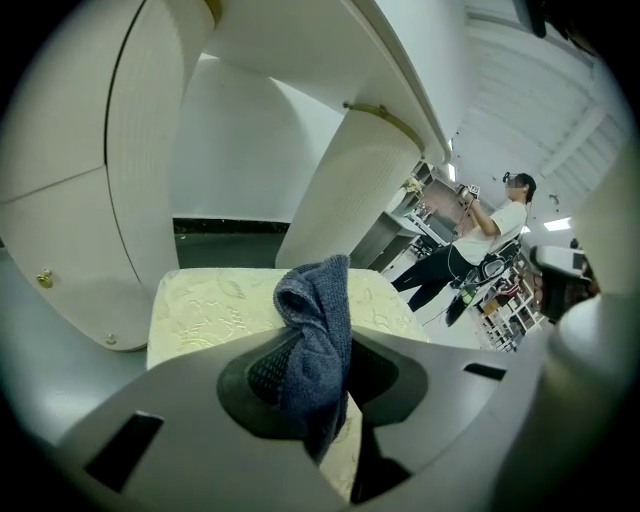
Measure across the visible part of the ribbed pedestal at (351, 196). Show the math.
Actual size ≈ 25.5 cm
Opposite edges: (312, 178), (382, 211)
Apparent size = √((382 − 312)² + (211 − 178)²) = 77 px
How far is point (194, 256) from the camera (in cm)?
56.8
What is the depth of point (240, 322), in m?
0.106
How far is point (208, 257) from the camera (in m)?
0.604
